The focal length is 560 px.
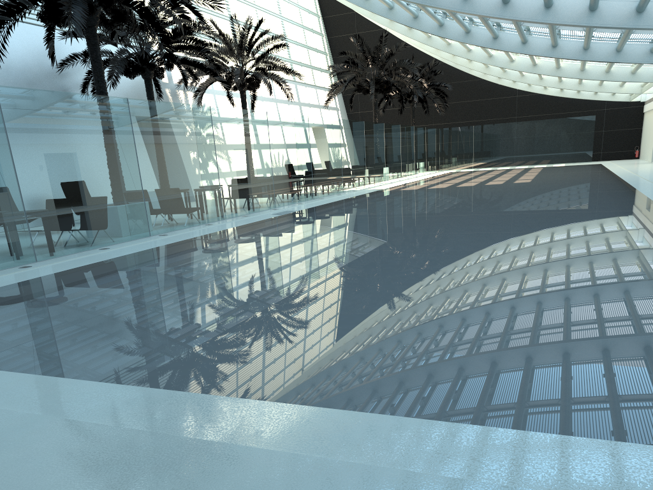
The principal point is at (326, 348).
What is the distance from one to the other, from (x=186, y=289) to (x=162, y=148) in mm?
6599

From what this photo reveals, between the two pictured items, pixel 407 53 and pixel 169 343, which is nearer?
pixel 169 343

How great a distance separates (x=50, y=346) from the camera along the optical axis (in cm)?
468

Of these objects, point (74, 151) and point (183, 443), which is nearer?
point (183, 443)

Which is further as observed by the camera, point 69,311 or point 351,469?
point 69,311

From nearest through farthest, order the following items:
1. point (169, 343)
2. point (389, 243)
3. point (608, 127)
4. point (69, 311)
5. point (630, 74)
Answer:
1. point (169, 343)
2. point (69, 311)
3. point (389, 243)
4. point (630, 74)
5. point (608, 127)

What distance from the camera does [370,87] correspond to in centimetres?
2674

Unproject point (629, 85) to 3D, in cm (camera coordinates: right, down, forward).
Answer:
(1498, -1300, 2746)

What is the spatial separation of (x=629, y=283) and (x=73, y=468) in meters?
5.10

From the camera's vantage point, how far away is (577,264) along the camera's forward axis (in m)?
6.37

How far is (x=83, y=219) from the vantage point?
9.92m

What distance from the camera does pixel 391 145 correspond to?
87.7 ft

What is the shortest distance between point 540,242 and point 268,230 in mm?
5667

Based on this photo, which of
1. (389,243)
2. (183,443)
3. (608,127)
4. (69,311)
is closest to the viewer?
(183,443)

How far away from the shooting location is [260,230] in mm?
11772

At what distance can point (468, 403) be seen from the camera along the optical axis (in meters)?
3.09

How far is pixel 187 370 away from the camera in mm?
3894

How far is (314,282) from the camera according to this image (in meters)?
6.40

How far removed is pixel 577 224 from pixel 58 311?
26.6 feet

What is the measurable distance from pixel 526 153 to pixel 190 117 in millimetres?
28175

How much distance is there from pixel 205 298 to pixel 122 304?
0.91 metres

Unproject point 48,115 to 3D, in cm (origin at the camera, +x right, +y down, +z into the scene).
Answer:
(-455, -381, 912)

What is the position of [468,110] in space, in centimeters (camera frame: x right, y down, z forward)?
(933, -1563, 3656)
